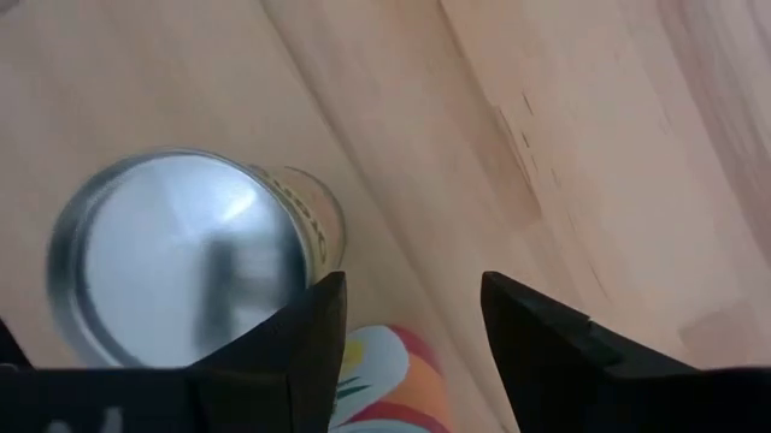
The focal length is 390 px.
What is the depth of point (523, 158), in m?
0.238
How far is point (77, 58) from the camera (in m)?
0.192
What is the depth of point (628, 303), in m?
0.245
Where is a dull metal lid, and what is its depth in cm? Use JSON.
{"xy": [177, 262], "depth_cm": 10.2}
